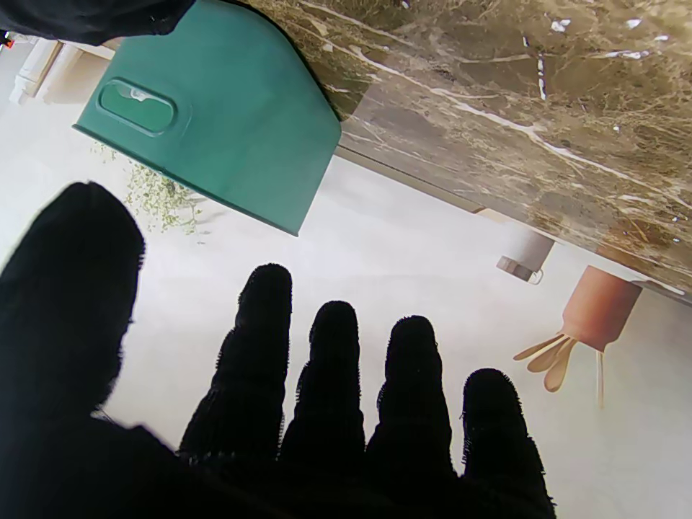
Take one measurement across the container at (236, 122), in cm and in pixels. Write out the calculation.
Physical size ≈ 24.3 cm
Opposite edges: (119, 45), (332, 156)
Size in pixels = √((332 - 119)² + (156 - 45)²) = 240 px
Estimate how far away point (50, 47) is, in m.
0.932
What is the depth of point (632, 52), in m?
0.170
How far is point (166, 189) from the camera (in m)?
0.759
